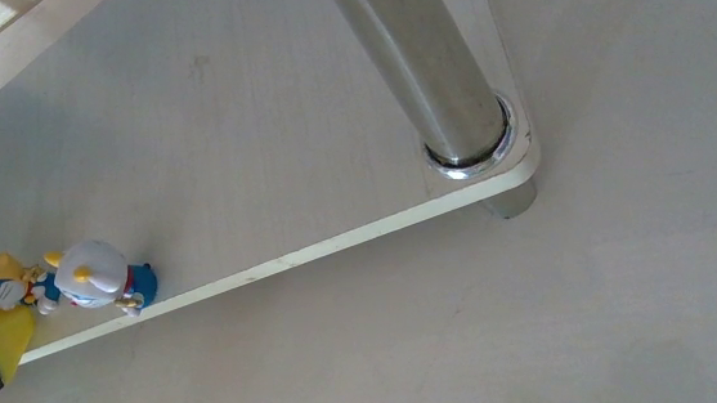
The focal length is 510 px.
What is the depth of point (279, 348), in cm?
27.2
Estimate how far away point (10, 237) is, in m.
0.317
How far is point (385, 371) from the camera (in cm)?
23.7
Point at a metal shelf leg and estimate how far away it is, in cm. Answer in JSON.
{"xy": [435, 79], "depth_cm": 12.4}
